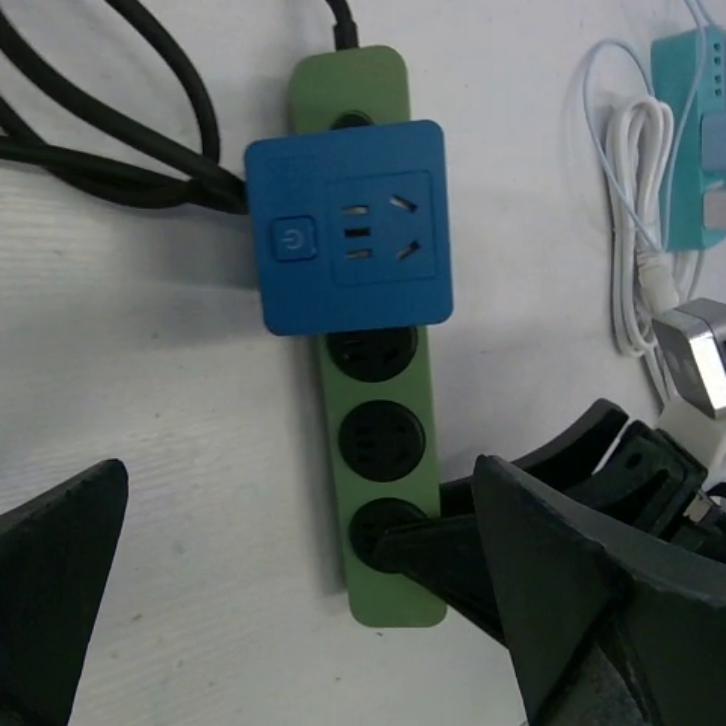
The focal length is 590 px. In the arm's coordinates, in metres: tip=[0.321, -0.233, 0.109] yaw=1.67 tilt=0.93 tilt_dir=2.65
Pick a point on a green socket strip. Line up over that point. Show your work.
Green socket strip: pixel (362, 82)
Spot straight below the gripper: (157, 407)
Offset right in the picture ≈ 0.062 m
Offset up in the picture ≈ 0.120 m
Picture right, in the arm's axes = (cos(yaw), sin(yaw)) = (cos(1.67), sin(1.67)) = (-0.099, 0.995)
Picture up, in the arm's axes = (-sin(yaw), cos(yaw)) = (-0.995, -0.099)
Move = offset right × picture right + offset up × picture up = 0.062 × (-0.099, 0.995) + 0.120 × (-0.995, -0.099) = (-0.126, 0.050) m
Target = tip + move = (0.321, -0.233) + (-0.126, 0.050) = (0.195, -0.183) m
Distance to move = √((-0.126)² + 0.050²) = 0.136 m
Already lined up (within 0.02 m)? 0.136 ≥ 0.02, so no
